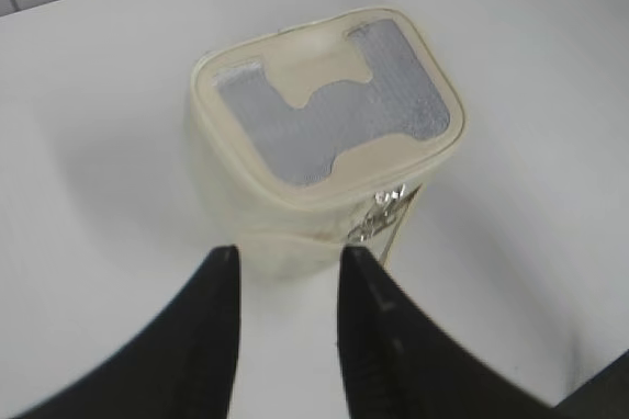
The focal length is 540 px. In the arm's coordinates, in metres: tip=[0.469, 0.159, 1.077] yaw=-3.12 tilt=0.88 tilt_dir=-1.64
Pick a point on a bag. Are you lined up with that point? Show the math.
Bag: at (327, 123)
Spot straight below the gripper: (236, 397)
Gap right in the image ≈ 0.047 m
Gap up in the image ≈ 0.153 m
Image right, in the arm's axes = (cos(yaw), sin(yaw)) = (cos(-3.12), sin(-3.12)) = (-1.000, -0.022)
Image up, in the arm's axes = (-sin(yaw), cos(yaw)) = (0.022, -1.000)
Move = gap right · image right + gap up · image up = 0.047 · (-1.000, -0.022) + 0.153 · (0.022, -1.000) = (-0.044, -0.154) m
New position = tip + move = (0.469, 0.159) + (-0.044, -0.154) = (0.425, 0.005) m
Distance to move = √((-0.044)² + (-0.154)²) = 0.160 m
Lined up (within 0.02 m)? 0.160 ≥ 0.02, so no
